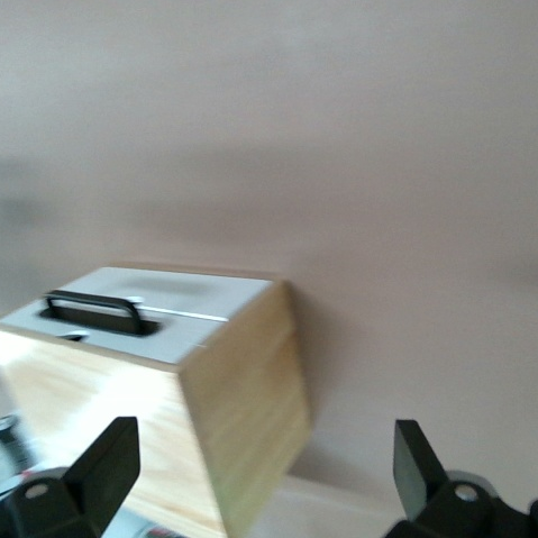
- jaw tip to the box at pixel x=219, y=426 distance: 31.8 cm.
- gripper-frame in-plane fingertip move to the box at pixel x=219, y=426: 7.0 cm to the left, 13.7 cm down.
